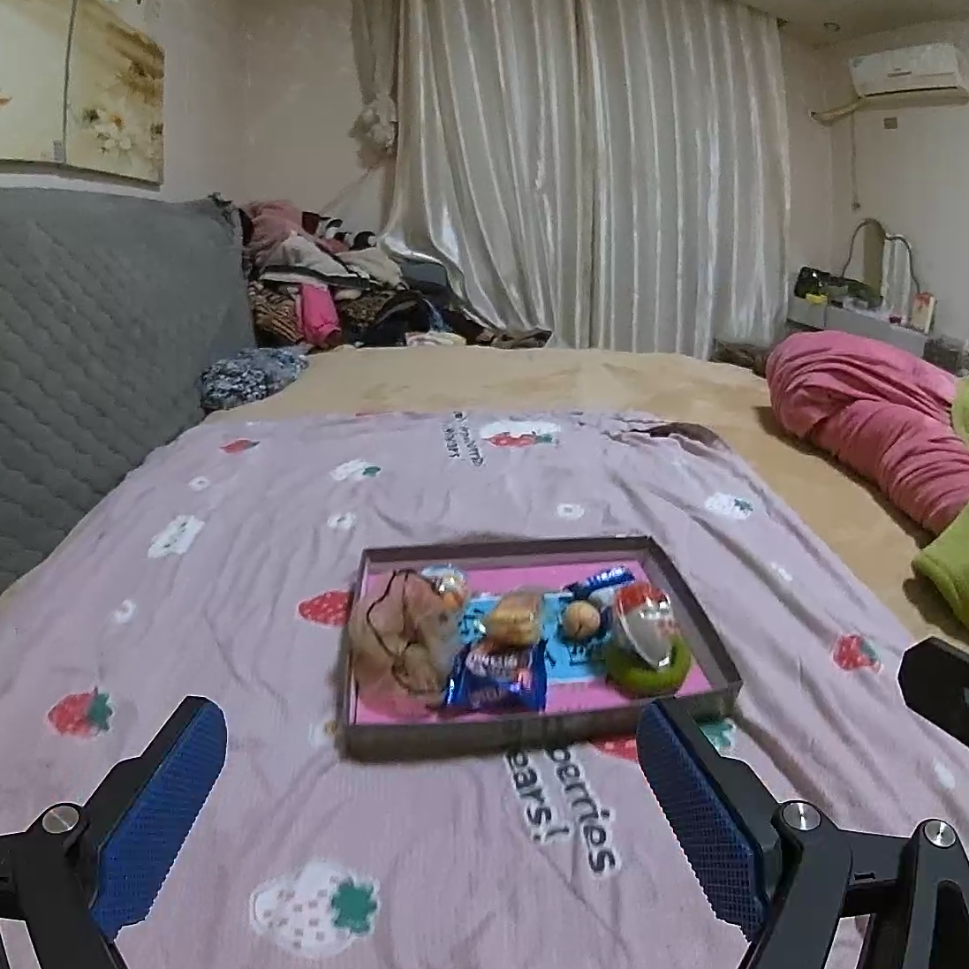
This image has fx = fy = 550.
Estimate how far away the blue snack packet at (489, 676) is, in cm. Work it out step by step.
Actual span ≈ 7.4 cm
Edges: (449, 676), (546, 677)
Span in the image = √((546 - 449)² + (677 - 676)²) = 97 px
Depth = focal length · actual span / span in the image = 550 · 7.4 / 97 = 42.0 cm
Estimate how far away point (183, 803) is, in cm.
8.8
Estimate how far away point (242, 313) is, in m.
1.524
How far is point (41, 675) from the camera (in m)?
0.396
